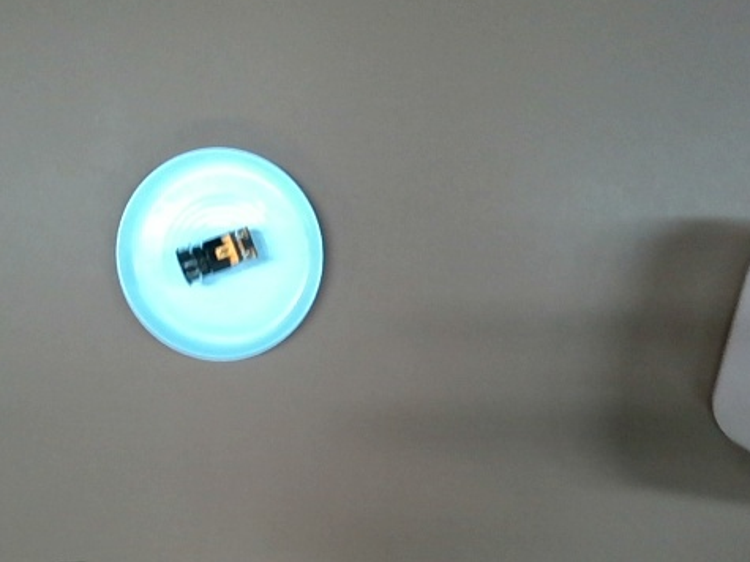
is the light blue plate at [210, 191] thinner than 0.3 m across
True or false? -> true
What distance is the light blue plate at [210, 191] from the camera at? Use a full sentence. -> The light blue plate at [210, 191] sits 0.54 m from the camera.
